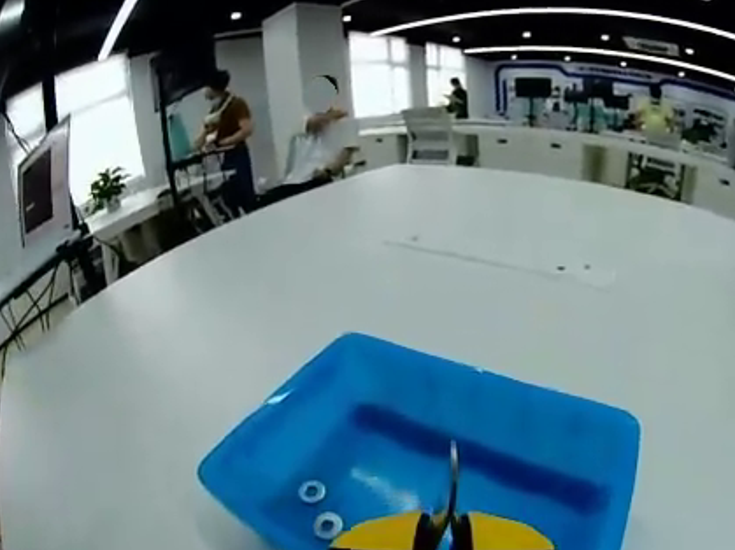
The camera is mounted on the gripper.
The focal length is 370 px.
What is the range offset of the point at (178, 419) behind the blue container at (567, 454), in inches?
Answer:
3.8 inches
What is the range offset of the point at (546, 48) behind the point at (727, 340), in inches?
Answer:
167.2 inches
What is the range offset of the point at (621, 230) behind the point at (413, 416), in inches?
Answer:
10.5 inches
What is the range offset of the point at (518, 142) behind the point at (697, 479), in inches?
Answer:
83.0 inches
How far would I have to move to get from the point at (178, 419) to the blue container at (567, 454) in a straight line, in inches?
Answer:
10.5 inches
